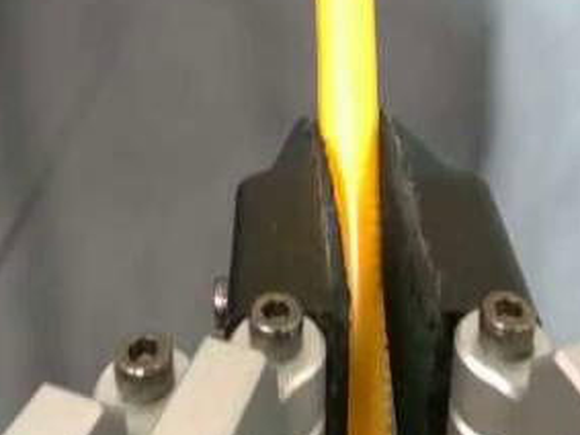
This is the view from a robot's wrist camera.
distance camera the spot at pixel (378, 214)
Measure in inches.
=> approximately 5.0 inches
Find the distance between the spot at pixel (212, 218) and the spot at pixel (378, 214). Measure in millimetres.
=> approximately 151 millimetres
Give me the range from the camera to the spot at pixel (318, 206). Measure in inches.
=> approximately 4.4 inches
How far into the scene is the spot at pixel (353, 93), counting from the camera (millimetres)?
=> approximately 129 millimetres
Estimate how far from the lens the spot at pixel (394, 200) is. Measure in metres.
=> approximately 0.116 metres
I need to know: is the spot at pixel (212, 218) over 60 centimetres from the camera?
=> no
